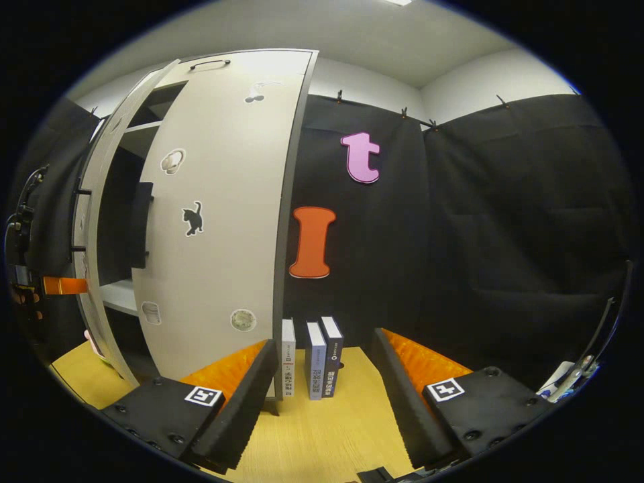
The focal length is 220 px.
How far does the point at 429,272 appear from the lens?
910 mm

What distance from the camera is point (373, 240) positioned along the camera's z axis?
874 mm

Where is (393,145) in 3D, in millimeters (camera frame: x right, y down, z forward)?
(354, -542, 918)

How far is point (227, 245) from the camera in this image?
316 mm

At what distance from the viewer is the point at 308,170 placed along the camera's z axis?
0.837 metres

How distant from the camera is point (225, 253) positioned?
31.5cm

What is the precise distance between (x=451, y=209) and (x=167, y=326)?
109.5 centimetres

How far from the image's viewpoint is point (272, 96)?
0.333 metres

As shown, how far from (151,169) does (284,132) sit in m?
0.256

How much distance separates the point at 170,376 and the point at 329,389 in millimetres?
417

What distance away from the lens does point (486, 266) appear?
0.672 meters

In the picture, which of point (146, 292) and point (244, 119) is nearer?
point (146, 292)

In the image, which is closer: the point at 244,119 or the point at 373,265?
the point at 244,119

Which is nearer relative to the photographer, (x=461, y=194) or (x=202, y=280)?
(x=202, y=280)

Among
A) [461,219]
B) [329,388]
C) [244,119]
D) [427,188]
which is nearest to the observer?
[244,119]

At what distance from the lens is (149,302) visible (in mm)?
266

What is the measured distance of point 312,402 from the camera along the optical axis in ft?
1.450

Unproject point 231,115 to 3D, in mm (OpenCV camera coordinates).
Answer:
(-168, -269, 308)

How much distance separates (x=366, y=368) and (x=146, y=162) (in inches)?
36.25

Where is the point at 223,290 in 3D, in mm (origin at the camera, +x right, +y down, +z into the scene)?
(-160, 91, 314)

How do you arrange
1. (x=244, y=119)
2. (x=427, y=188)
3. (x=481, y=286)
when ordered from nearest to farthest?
1. (x=244, y=119)
2. (x=481, y=286)
3. (x=427, y=188)

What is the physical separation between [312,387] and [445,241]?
2.770 feet

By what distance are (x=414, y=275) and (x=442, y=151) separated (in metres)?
0.739
